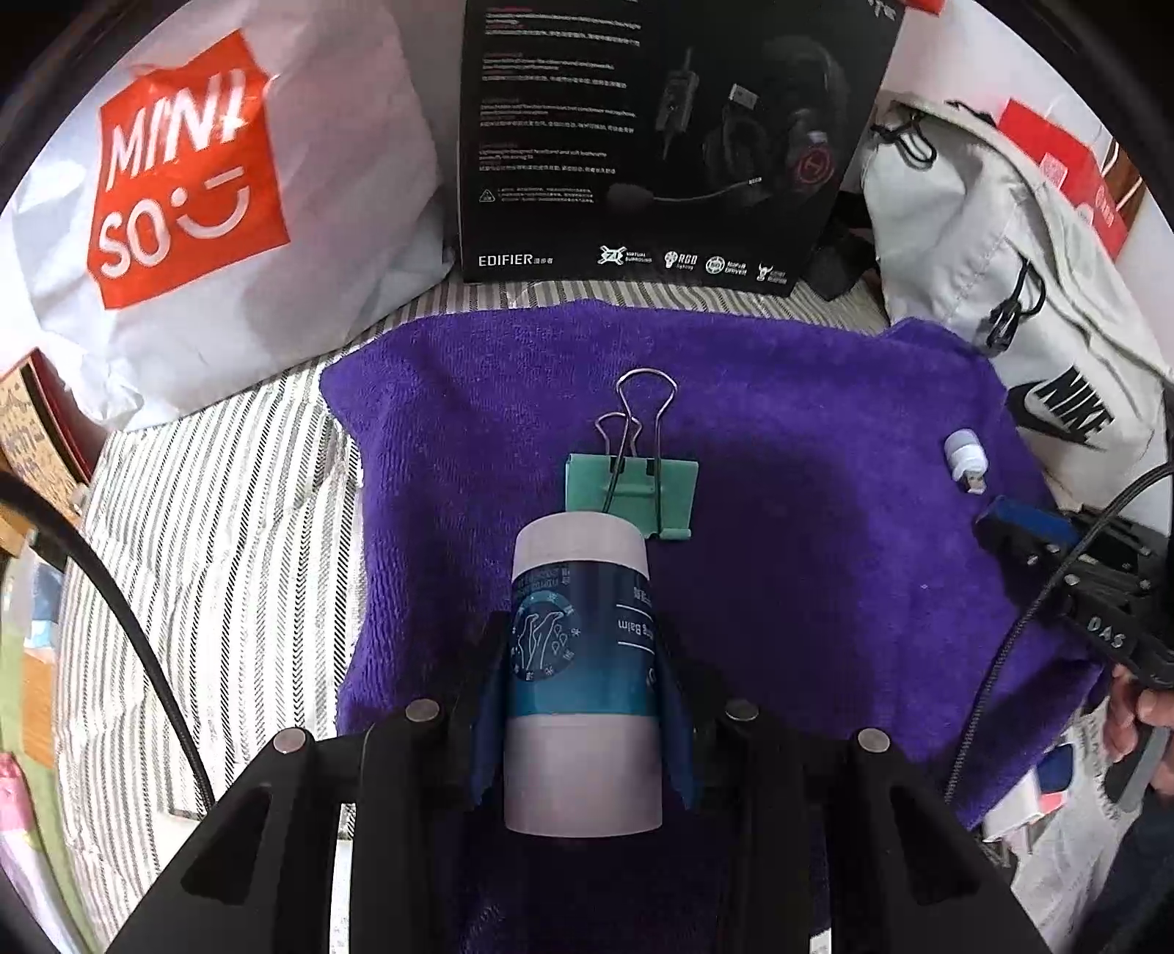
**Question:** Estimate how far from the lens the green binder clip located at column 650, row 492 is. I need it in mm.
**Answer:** 140 mm.

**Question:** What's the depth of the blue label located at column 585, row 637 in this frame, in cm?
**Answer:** 9.1 cm.

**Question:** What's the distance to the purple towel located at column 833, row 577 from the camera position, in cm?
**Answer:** 14.8 cm.

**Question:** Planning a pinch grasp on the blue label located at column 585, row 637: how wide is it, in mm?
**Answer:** 32 mm.

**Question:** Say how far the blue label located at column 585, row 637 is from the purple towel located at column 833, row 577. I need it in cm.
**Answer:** 11.0 cm.

